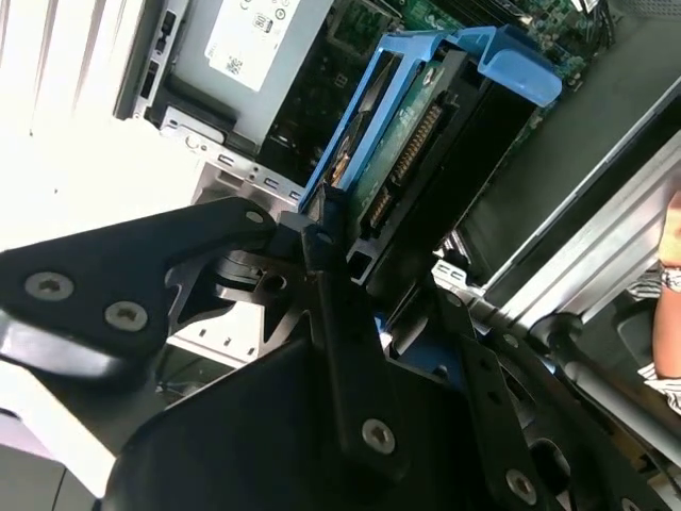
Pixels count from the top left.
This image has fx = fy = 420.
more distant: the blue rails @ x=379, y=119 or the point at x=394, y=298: the blue rails @ x=379, y=119
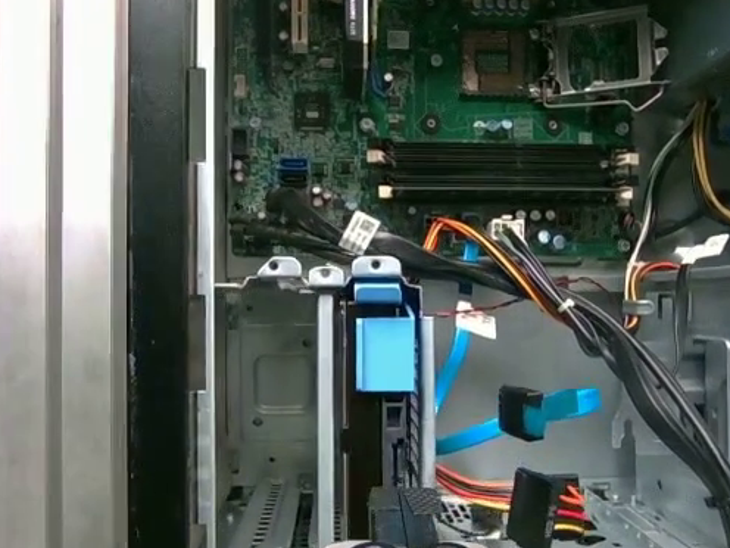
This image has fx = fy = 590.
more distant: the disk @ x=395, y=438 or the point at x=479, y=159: the point at x=479, y=159
